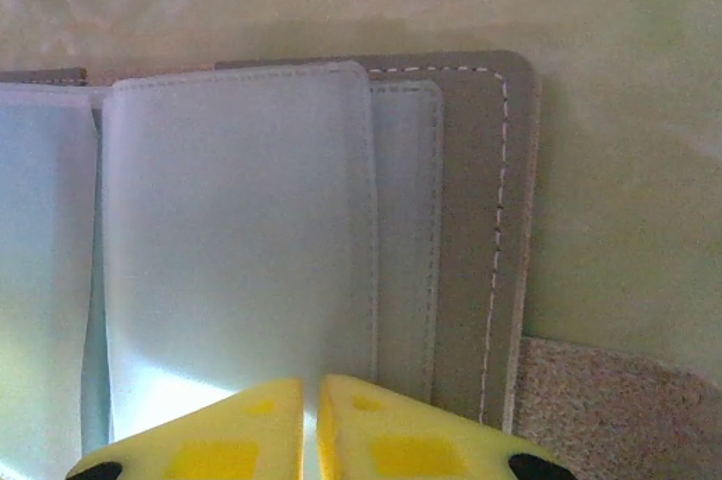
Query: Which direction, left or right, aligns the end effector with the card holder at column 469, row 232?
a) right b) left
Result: a
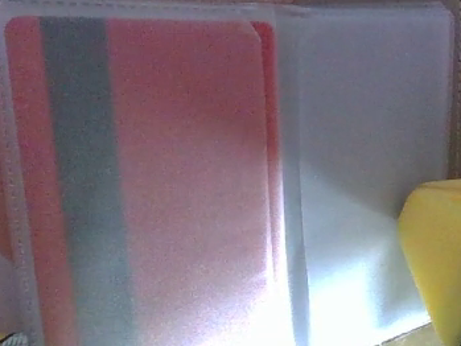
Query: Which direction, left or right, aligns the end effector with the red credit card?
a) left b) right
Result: a
